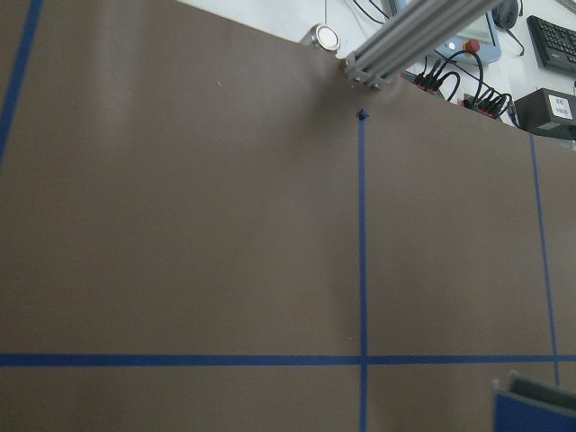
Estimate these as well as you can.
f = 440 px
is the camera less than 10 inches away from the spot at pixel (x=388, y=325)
No
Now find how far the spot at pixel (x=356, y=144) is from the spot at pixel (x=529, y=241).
Best guess: 14.9 inches.
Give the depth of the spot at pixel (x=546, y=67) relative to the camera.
Estimated at 42.1 inches.
